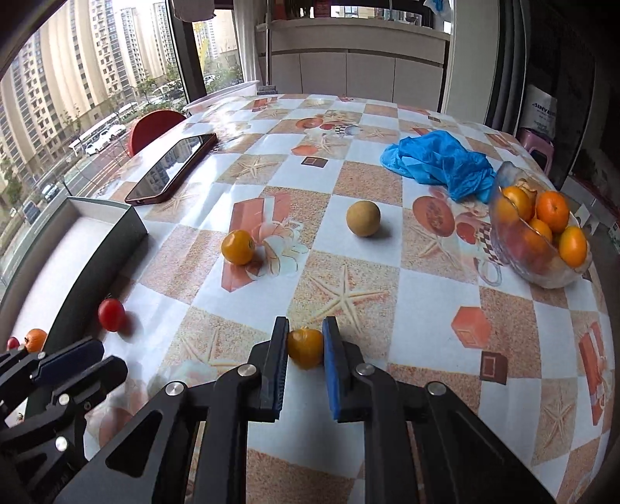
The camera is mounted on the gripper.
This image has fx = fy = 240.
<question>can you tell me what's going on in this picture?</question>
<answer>black gripper jaws are around a small yellow-orange fruit on a table with a patterned cloth, with other small fruits, a phone, a bowl of fruit and some crumpled blue material around it.</answer>
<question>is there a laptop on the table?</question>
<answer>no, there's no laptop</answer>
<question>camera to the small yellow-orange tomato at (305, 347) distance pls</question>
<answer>~0.109 m</answer>
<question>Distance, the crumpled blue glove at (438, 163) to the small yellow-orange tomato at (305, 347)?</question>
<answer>~0.209 m</answer>
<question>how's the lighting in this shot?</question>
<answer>it's daylight from the window, bright on the table but quite dark along the right edge.</answer>
